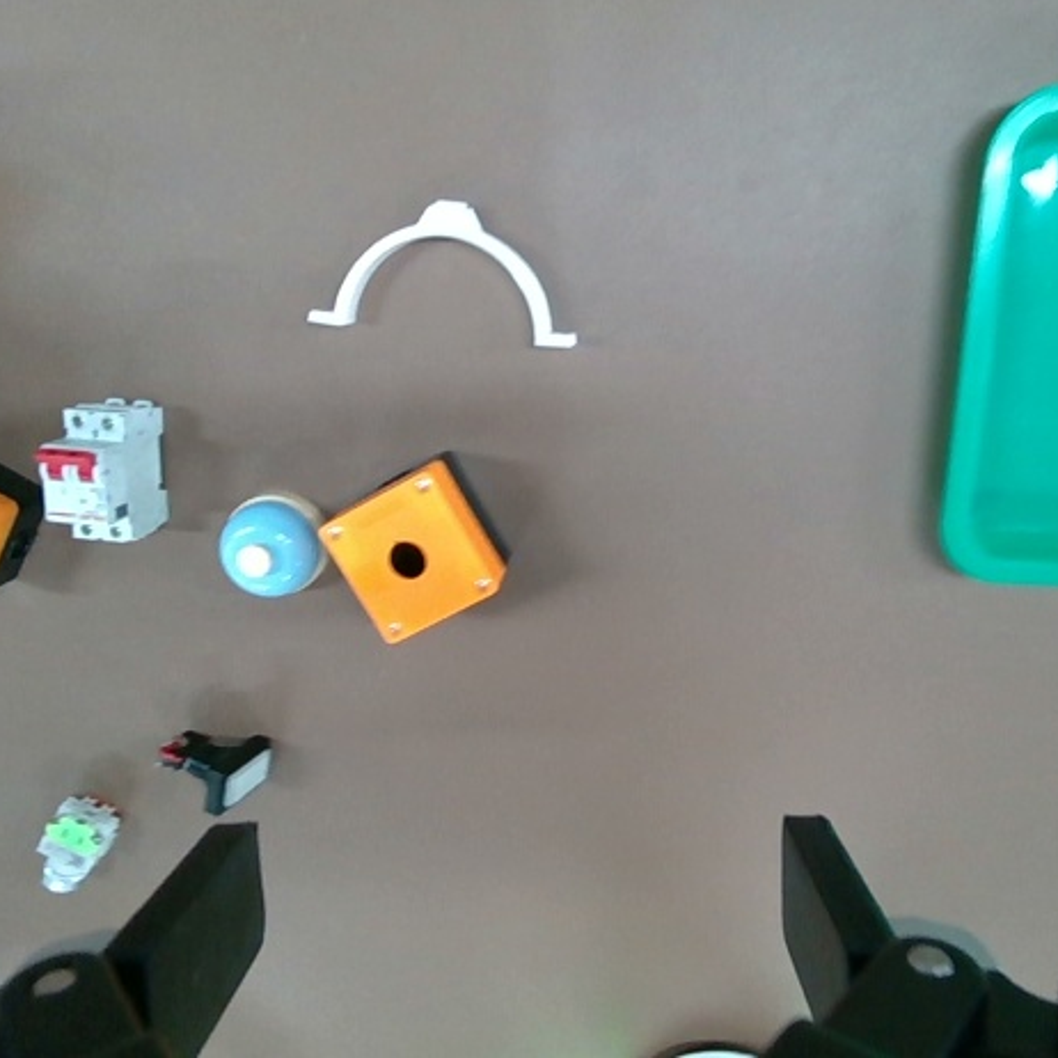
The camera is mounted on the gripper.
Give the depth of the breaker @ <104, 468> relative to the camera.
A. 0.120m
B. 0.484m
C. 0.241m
B.
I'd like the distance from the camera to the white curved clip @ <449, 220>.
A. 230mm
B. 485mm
B.
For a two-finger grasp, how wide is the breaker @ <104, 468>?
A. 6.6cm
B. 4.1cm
A.
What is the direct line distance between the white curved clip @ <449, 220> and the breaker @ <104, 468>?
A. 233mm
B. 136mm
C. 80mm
A.
